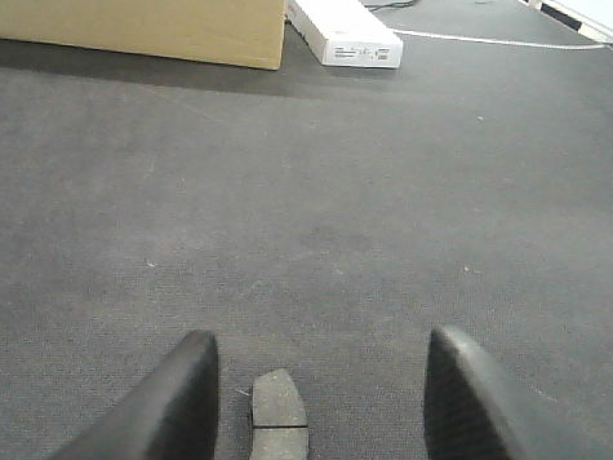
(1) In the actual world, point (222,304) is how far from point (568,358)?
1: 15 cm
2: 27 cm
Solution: 2
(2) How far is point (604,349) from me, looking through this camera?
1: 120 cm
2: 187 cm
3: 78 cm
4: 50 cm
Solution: 4
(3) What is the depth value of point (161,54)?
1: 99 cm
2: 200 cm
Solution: 1
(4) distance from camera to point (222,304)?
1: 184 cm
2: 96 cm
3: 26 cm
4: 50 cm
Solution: 4
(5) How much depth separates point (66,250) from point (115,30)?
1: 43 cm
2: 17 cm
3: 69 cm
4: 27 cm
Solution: 1
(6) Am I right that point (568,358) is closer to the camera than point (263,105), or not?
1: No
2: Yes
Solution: 2
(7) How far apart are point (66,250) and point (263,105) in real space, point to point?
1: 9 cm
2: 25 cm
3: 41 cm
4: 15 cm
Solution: 3
